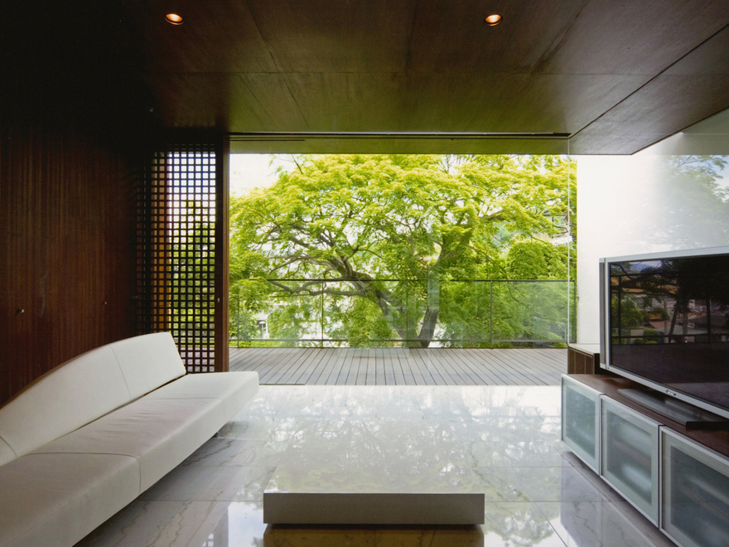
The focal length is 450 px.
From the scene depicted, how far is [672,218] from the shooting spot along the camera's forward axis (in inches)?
137

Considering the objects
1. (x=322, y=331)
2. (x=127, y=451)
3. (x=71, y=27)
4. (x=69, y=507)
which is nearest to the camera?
(x=69, y=507)

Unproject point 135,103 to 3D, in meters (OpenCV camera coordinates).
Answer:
(-1.79, -1.33, 3.51)

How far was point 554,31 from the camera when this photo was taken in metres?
2.52

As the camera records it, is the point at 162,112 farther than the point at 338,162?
No

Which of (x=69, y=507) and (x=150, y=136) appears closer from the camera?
(x=69, y=507)

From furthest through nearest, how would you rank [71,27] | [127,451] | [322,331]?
[322,331], [71,27], [127,451]

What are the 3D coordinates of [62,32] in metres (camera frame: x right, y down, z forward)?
(-1.73, -1.38, 2.56)

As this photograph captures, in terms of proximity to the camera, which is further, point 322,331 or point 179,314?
point 322,331

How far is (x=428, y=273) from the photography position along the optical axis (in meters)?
5.61

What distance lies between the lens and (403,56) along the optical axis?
9.05 ft

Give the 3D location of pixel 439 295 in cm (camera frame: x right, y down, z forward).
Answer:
(90, 27, 550)

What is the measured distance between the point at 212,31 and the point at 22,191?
1.76m

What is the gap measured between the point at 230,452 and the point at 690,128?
13.3ft

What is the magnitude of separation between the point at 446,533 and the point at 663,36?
2.78 m

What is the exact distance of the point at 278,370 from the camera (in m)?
5.17

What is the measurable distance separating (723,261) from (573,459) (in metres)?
1.49

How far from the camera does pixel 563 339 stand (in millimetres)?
5301

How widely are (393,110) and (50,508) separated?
129 inches

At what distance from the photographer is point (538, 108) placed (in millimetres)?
3642

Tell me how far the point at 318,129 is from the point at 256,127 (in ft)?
1.82

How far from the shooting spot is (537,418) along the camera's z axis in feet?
12.1

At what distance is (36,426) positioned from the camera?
6.71 feet
